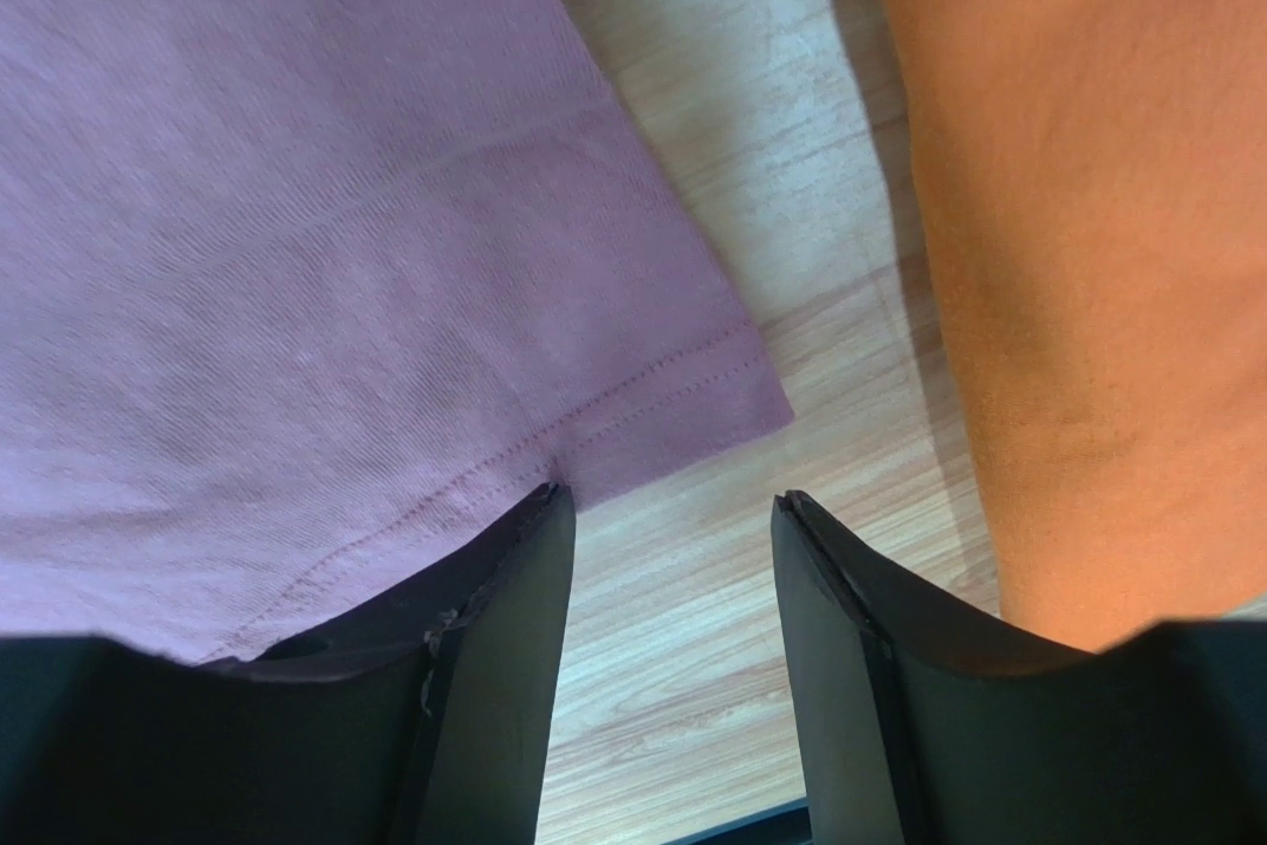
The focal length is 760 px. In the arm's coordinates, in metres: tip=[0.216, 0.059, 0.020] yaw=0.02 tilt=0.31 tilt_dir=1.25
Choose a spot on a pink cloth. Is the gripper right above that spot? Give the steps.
Pink cloth: at (332, 303)
Where the gripper would land: (665, 481)
Gap right in the picture ≈ -0.053 m
Gap up in the picture ≈ 0.045 m
Picture right, in the arm's axes = (cos(yaw), sin(yaw)) = (cos(0.02), sin(0.02)) = (1.000, 0.020)
Picture up, in the arm's axes = (-sin(yaw), cos(yaw)) = (-0.020, 1.000)
Move = gap right × picture right + gap up × picture up = -0.053 × (1.000, 0.020) + 0.045 × (-0.020, 1.000) = (-0.054, 0.044) m
New position = tip + move = (0.216, 0.059) + (-0.054, 0.044) = (0.162, 0.103) m
Length of the move = √((-0.054)² + 0.044²) = 0.070 m
Lined up (within 0.02 m)? 0.070 ≥ 0.02, so no
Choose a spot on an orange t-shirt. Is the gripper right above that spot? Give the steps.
Orange t-shirt: at (1178, 143)
Where the gripper would land: (665, 481)
Gap right in the picture ≈ 0.062 m
Gap up in the picture ≈ 0.073 m
Picture right, in the arm's axes = (cos(yaw), sin(yaw)) = (cos(0.02), sin(0.02)) = (1.000, 0.020)
Picture up, in the arm's axes = (-sin(yaw), cos(yaw)) = (-0.020, 1.000)
Move = gap right × picture right + gap up × picture up = 0.062 × (1.000, 0.020) + 0.073 × (-0.020, 1.000) = (0.061, 0.074) m
New position = tip + move = (0.216, 0.059) + (0.061, 0.074) = (0.277, 0.133) m
Length of the move = √(0.061² + 0.074²) = 0.096 m
Lined up (within 0.02 m)? 0.096 ≥ 0.02, so no
